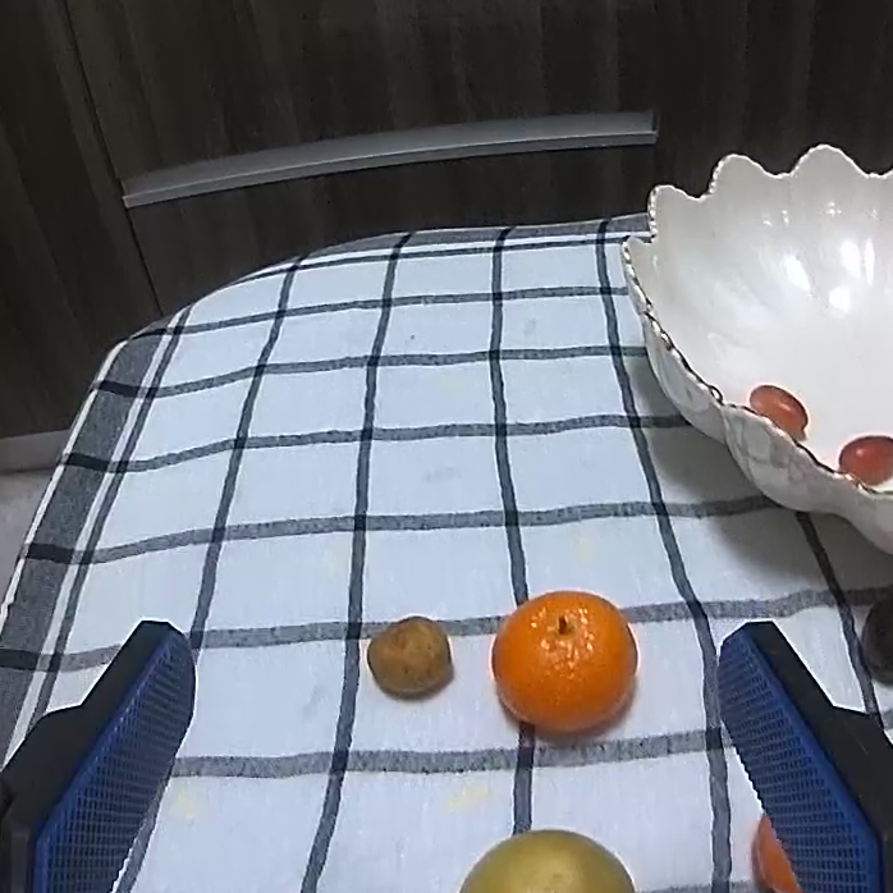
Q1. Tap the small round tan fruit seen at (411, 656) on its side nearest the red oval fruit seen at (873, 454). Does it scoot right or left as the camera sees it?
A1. Left.

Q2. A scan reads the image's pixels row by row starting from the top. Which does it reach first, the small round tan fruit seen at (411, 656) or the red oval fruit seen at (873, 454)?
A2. The red oval fruit.

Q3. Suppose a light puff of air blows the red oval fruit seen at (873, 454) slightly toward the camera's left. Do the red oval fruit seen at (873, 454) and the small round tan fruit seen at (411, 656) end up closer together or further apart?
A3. Closer together.

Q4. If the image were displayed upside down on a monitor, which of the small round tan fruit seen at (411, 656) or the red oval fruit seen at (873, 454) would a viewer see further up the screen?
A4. The small round tan fruit.

